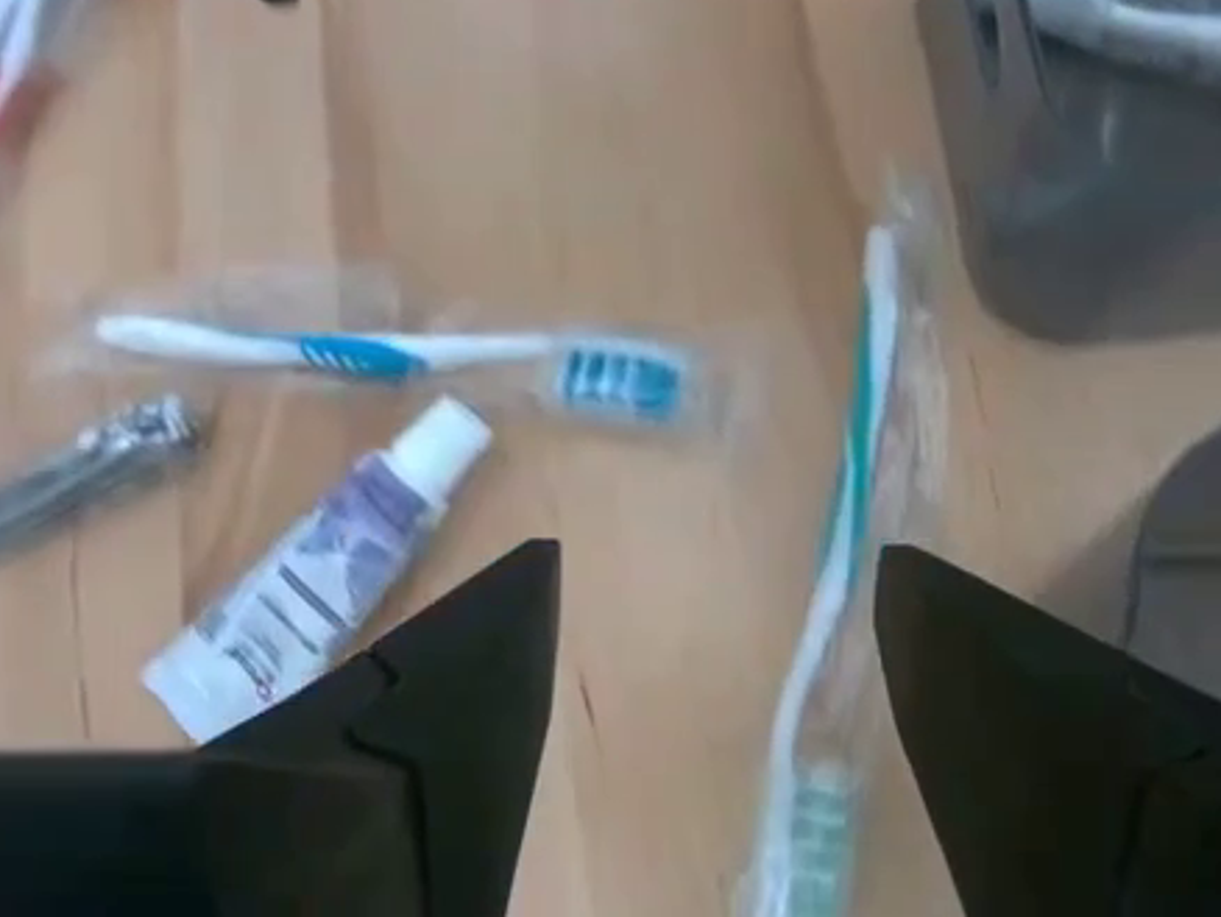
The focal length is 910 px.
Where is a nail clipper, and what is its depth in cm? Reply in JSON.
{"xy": [59, 486], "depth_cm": 22.7}
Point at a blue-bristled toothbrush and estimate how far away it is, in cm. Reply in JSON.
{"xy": [380, 355], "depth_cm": 22.6}
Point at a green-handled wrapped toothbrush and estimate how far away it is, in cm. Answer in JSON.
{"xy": [837, 583], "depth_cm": 19.9}
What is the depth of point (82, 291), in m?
0.251
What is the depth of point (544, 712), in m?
0.096
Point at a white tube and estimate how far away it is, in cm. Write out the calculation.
Pixel: (310, 583)
Edge pixels: (178, 723), (490, 424)
Apparent size = √((490 − 178)² + (723 − 424)²) = 432 px
Physical size ≈ 10.2 cm
Depth = focal length × physical size / apparent size = 910 × 10.2 / 432 = 21.5 cm
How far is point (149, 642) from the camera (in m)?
0.221
